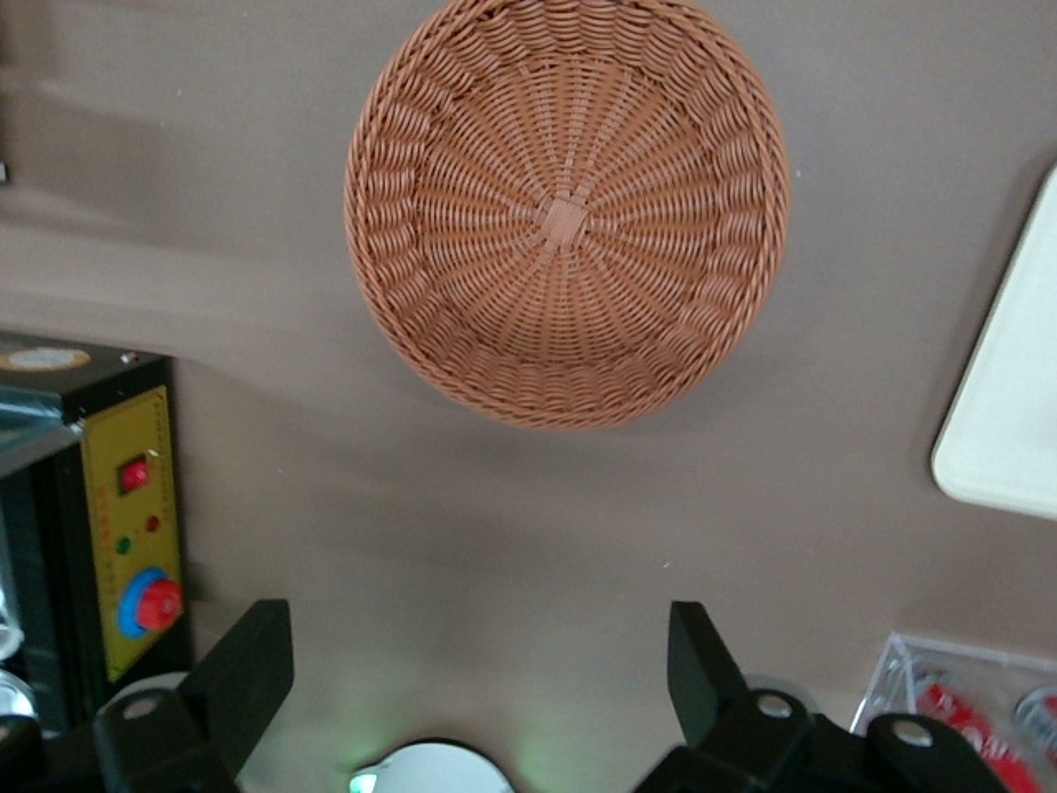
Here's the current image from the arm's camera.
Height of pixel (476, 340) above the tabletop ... 20 millimetres
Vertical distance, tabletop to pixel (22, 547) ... 142 millimetres
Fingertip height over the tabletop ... 355 millimetres
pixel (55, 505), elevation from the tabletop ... 132 millimetres
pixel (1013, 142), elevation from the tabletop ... 0 millimetres
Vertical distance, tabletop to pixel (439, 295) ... 18 millimetres
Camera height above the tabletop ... 492 millimetres
